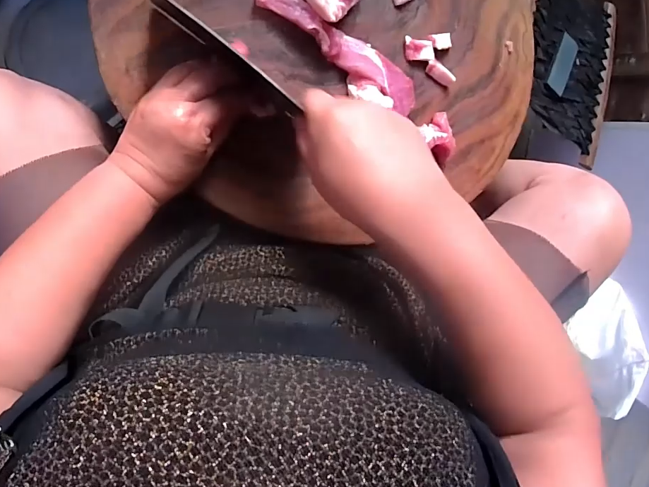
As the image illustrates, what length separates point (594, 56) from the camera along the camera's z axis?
58.6 cm

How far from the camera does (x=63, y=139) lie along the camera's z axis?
1.019 feet

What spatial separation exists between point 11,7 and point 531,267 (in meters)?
0.88

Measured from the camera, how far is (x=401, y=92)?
1.279 feet

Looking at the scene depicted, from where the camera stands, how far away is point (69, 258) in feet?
0.86

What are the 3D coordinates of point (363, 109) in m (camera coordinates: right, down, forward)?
(0.028, -0.086, 0.276)

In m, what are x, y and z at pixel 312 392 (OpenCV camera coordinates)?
(-0.004, 0.074, 0.210)

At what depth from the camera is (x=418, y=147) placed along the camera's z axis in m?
0.27

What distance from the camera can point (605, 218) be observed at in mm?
381

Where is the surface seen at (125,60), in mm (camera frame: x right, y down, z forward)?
(-169, -164, 331)

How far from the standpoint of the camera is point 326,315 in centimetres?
31.1

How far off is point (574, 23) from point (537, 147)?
0.31m

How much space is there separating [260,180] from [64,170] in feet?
0.57

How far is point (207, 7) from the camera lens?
1.140 feet

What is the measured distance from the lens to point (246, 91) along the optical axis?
34.5 cm

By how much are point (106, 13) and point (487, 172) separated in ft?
1.34
